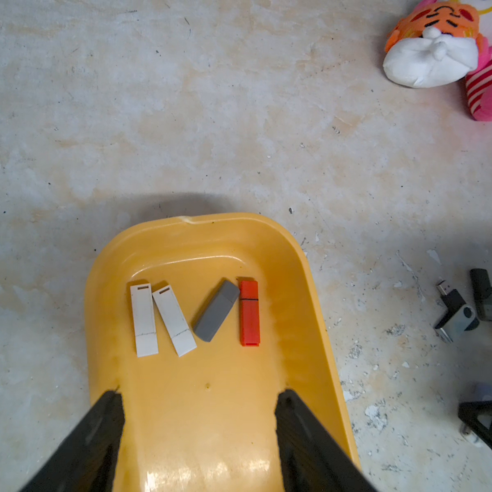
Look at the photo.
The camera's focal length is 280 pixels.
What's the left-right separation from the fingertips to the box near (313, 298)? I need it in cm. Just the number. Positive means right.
8.0

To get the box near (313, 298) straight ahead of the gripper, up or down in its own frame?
down

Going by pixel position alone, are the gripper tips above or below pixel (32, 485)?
above

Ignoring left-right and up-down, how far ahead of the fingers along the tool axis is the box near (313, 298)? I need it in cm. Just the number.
10.4

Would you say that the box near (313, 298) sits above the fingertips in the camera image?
yes

